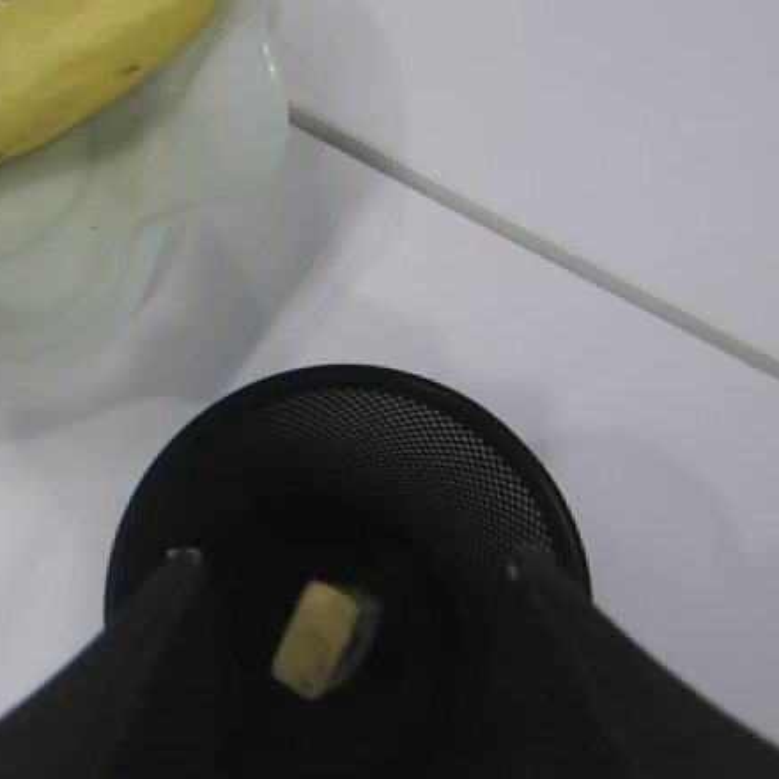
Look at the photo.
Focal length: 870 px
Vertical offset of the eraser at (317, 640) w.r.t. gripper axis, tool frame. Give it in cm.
7.2 down
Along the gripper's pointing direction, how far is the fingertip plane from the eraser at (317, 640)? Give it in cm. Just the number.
7.1
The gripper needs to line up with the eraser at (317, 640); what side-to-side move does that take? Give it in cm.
0.7 to the left
